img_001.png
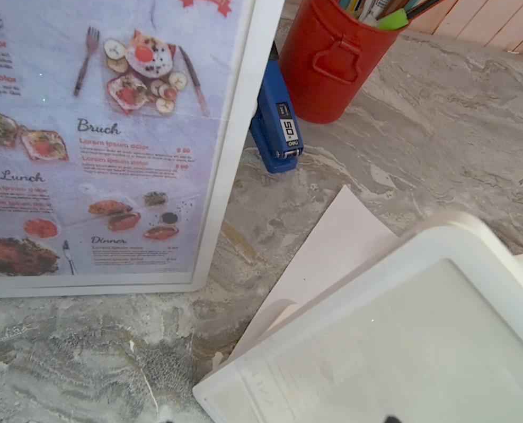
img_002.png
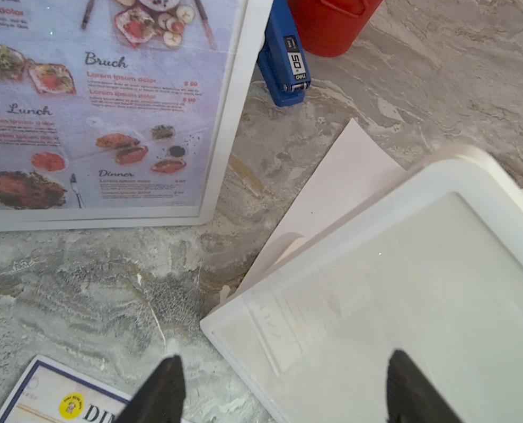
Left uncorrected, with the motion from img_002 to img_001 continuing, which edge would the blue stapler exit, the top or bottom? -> bottom
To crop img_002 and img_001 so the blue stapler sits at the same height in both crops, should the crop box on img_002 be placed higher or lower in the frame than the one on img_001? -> higher
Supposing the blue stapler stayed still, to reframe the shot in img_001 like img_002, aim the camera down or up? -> down
